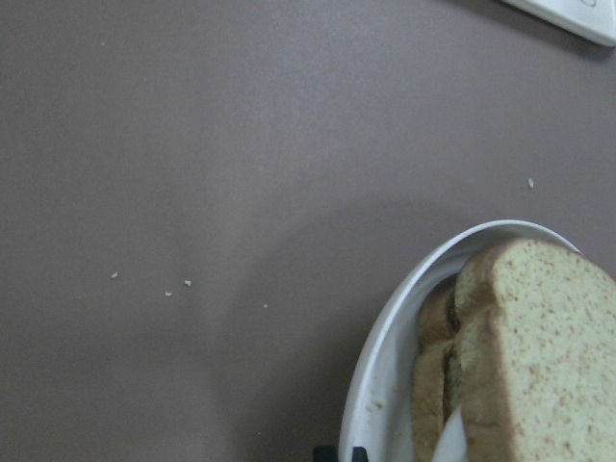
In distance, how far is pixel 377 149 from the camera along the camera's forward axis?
0.237 m

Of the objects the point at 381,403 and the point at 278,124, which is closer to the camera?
the point at 381,403

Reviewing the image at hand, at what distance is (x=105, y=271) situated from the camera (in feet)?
0.581

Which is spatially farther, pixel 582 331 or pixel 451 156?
pixel 451 156

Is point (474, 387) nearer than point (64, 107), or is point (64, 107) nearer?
point (474, 387)

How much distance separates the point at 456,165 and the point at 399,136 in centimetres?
3.9

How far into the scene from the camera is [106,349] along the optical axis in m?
0.172

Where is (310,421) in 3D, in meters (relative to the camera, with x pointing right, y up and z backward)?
(0.001, -0.083, -0.197)

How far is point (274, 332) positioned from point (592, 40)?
31.8 centimetres

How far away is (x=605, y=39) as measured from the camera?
32.1 cm

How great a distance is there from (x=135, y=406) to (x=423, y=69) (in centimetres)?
22.7

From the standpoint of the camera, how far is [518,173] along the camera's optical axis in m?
0.274

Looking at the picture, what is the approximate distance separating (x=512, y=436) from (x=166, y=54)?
204 millimetres

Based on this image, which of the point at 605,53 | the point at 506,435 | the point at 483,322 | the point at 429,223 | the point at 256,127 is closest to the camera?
the point at 506,435

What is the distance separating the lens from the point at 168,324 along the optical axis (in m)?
0.182

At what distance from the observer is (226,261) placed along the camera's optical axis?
19.6 centimetres

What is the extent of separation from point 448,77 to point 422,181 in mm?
71

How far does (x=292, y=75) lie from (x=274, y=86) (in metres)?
0.012

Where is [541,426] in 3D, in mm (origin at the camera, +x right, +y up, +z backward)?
(76, -63, -145)

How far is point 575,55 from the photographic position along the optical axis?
31.7 centimetres

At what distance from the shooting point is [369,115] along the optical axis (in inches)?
9.41

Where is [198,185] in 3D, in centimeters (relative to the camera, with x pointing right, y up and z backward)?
(-4.8, 2.1, -19.7)

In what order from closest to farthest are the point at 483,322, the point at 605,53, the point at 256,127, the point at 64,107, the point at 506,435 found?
the point at 506,435
the point at 483,322
the point at 64,107
the point at 256,127
the point at 605,53
